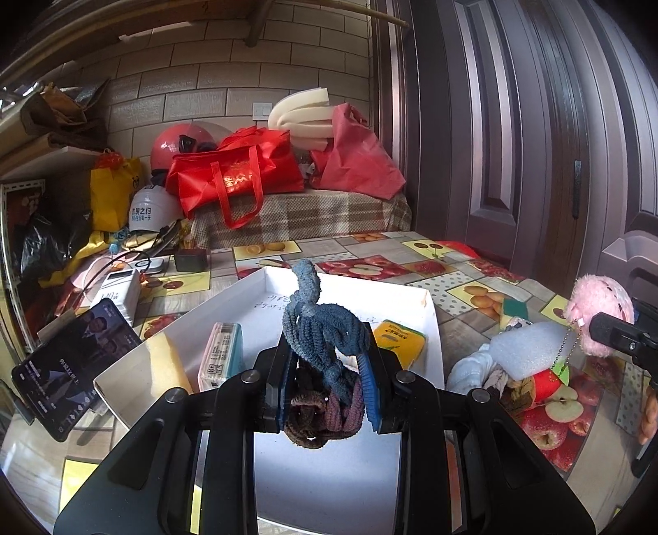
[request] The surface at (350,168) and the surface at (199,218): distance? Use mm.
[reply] 485 millimeters.
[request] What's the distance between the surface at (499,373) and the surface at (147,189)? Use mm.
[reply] 961 millimeters.
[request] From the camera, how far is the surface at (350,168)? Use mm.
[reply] 753 millimeters.
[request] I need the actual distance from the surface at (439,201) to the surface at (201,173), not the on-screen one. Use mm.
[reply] 849 millimeters.
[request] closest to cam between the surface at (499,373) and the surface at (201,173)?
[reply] The surface at (499,373).
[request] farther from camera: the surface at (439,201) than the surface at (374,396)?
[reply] Yes.
